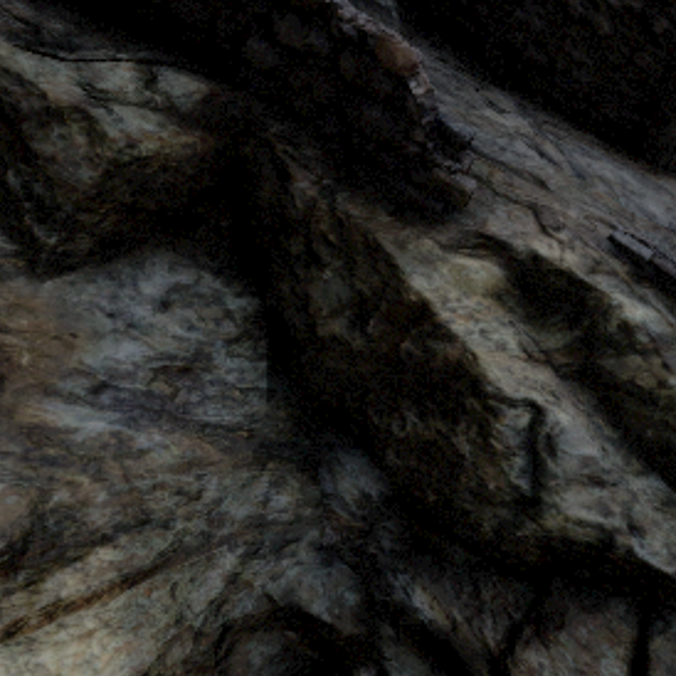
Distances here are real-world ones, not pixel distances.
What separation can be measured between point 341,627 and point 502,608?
735 millimetres

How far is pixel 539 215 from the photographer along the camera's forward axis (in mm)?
3949

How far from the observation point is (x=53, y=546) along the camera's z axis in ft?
9.70

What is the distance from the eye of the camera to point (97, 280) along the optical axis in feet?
11.4

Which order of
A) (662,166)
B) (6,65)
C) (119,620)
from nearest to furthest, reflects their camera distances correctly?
1. (119,620)
2. (6,65)
3. (662,166)

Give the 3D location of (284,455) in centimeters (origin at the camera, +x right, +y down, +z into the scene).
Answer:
(-22, 52, 375)

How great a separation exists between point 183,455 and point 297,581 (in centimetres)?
78

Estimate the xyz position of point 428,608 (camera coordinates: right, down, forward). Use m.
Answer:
(0.44, 1.24, 3.74)

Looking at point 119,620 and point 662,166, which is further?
point 662,166

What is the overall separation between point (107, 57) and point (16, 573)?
218 centimetres

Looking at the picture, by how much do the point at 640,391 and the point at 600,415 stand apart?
22 centimetres

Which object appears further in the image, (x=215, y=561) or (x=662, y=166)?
(x=662, y=166)

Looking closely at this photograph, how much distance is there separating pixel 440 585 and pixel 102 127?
2.51 m

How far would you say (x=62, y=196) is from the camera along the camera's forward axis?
10.9 ft

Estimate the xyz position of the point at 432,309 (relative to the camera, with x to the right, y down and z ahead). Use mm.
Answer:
(430, -131, 3413)

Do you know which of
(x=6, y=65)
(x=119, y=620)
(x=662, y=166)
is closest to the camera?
(x=119, y=620)

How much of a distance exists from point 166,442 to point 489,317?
1474 mm

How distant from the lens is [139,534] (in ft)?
10.3

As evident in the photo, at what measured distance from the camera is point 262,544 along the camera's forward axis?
3534 mm

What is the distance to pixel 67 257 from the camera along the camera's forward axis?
11.2 feet

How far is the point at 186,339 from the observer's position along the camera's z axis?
3.64 metres

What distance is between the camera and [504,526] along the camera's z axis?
3564mm
